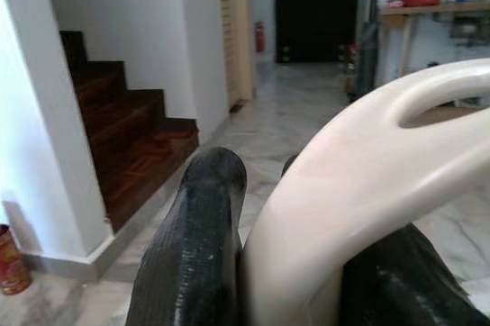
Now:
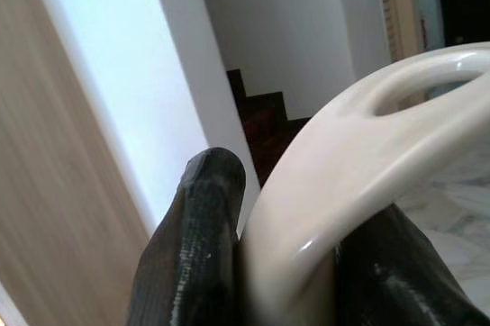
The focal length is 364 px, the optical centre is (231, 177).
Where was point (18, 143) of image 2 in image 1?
out of view
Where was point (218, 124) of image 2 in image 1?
[45, 74]
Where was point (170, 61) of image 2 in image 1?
out of view
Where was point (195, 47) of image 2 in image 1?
out of view
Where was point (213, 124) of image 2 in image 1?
[41, 73]
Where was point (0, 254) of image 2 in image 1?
out of view
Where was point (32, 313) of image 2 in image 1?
out of view
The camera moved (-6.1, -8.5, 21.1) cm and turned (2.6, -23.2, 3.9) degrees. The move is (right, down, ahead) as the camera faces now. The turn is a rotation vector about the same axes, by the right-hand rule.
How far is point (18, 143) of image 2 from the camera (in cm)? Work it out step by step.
Match in image 1: out of view, so can't triangulate
Depth by eye ≈ 100.6 cm
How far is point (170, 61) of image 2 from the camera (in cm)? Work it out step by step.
Match in image 1: out of view, so can't triangulate
Depth by eye ≈ 89.1 cm
